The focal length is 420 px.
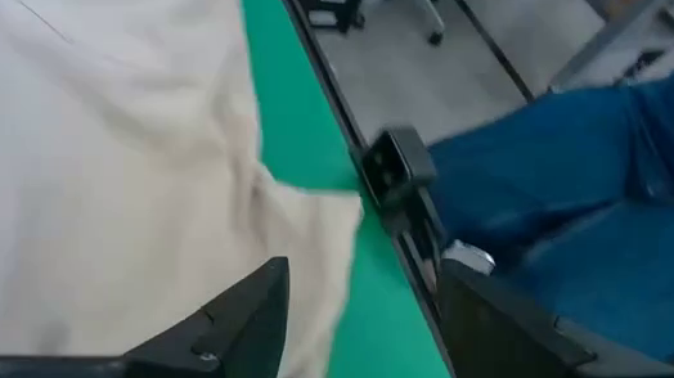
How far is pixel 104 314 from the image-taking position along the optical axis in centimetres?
21.6

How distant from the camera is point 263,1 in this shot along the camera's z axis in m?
0.412

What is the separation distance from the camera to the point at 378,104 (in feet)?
5.363

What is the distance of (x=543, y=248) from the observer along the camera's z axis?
56.2cm

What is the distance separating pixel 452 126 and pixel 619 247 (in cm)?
123.4

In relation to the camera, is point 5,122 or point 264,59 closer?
point 5,122

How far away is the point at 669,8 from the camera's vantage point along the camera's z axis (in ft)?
6.101

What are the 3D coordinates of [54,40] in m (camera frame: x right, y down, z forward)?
(-0.207, -0.109, 0.296)

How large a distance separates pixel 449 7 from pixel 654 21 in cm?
86.5

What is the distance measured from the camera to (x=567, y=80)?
1837mm

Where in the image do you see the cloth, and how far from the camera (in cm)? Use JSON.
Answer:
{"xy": [315, 291], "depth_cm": 26.6}

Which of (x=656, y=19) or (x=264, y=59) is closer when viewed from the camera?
(x=264, y=59)

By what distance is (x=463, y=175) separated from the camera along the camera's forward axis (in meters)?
0.604

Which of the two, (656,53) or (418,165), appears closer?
(418,165)

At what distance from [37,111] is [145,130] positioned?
0.222 ft

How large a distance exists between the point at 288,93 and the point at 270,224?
5.12 inches

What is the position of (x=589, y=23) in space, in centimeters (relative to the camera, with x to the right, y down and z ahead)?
(153.4, -100.5, 265.5)

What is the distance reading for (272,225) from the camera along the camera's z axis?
28.4cm
